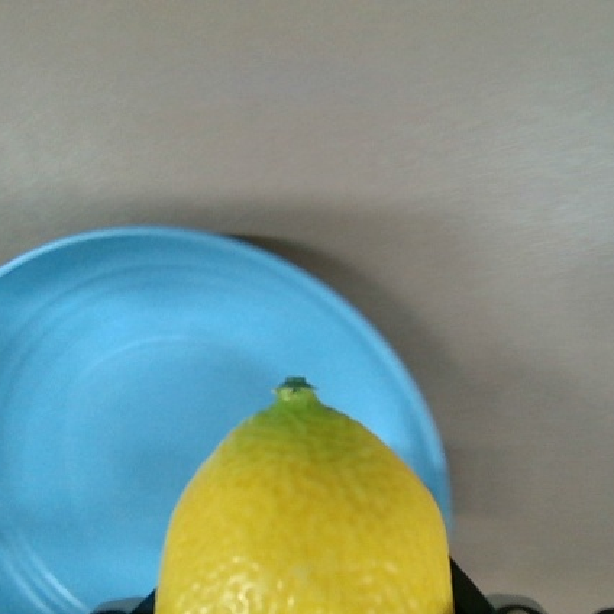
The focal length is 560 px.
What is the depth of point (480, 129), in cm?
18.7
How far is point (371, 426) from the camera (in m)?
0.20
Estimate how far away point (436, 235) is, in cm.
19.5
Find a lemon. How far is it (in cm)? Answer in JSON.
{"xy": [304, 582], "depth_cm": 9.0}
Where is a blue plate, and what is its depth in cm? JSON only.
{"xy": [78, 384], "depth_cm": 20.8}
